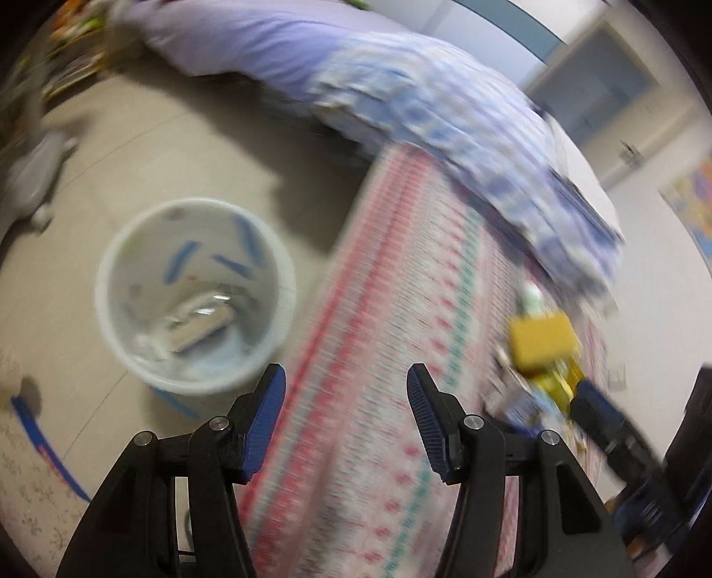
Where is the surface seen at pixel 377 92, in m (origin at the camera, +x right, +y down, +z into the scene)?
(0.046, -0.332, 0.342)

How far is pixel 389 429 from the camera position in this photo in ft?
0.714

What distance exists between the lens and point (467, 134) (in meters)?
0.348

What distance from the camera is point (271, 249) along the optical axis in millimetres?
249

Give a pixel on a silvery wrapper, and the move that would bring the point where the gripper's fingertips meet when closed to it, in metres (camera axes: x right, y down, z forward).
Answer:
(202, 313), offset (-0.184, -0.018, 0.180)

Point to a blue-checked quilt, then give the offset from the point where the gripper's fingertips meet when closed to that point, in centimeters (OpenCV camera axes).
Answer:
[468, 134], offset (19.2, -29.9, 21.7)

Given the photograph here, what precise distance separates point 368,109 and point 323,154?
42.7 centimetres

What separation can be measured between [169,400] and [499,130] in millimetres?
653

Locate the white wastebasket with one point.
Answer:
(110, 312)

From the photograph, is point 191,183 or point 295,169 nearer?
point 191,183

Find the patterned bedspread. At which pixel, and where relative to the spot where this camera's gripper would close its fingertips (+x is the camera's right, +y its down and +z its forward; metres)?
(400, 333), offset (0.050, -0.003, 0.127)

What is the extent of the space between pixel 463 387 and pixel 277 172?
678 millimetres

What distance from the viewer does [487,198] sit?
0.376 meters

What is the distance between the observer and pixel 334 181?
739 millimetres

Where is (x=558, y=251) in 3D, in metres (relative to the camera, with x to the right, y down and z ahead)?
(0.371, -0.086, 0.374)

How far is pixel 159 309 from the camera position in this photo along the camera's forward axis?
0.304m

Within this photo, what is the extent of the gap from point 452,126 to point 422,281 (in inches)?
10.86

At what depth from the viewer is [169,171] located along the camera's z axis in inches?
21.16

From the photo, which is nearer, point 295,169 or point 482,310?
point 482,310

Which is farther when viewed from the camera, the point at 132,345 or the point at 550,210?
the point at 550,210

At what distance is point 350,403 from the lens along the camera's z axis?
21.3cm
